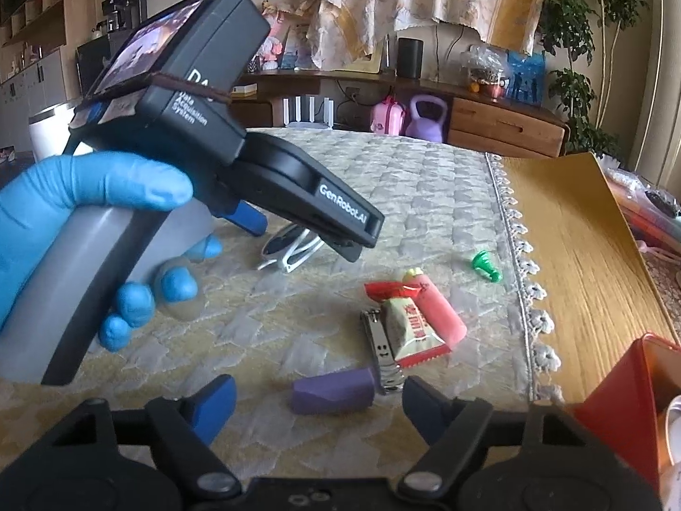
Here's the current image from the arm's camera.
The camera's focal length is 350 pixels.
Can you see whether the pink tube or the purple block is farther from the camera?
the pink tube
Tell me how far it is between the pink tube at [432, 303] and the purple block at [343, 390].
0.085 m
